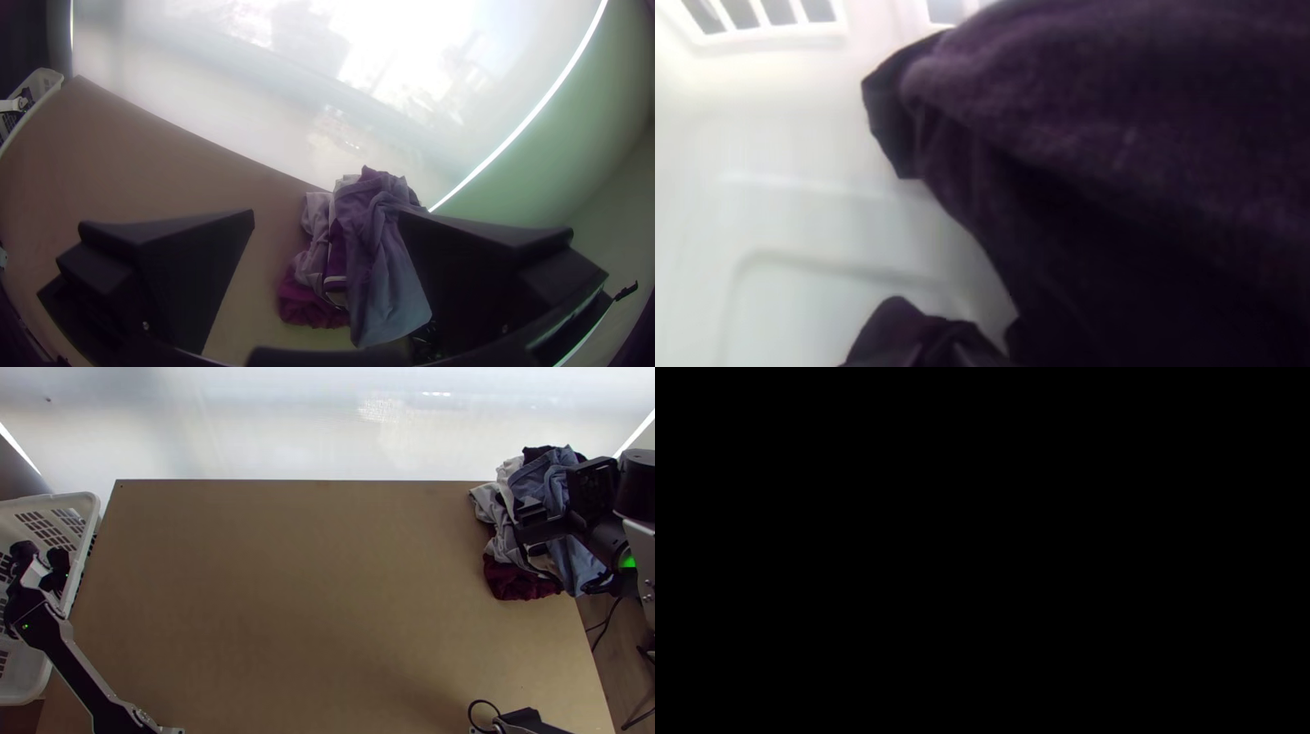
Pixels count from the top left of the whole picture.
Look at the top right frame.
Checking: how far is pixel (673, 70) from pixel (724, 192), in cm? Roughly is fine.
About 8 cm apart.

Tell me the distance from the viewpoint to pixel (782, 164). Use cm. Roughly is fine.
The camera is 20 cm from pixel (782, 164).

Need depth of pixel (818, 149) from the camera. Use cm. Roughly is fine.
Pixel (818, 149) sits about 21 cm away.

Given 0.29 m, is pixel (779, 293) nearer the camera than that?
yes

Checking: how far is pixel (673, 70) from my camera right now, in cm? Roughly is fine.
Depth: 20 cm.

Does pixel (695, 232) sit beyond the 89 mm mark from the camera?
yes

